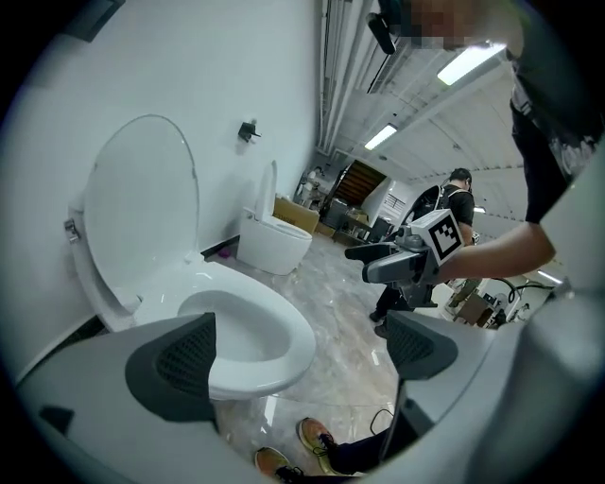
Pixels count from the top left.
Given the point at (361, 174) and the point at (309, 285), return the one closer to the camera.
the point at (309, 285)
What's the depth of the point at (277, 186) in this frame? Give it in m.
2.28 metres
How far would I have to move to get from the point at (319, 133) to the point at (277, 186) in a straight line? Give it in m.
2.28 metres
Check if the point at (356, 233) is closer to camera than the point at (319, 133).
no
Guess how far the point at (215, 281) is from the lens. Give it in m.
0.40 metres
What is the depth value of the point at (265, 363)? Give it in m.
0.26 metres
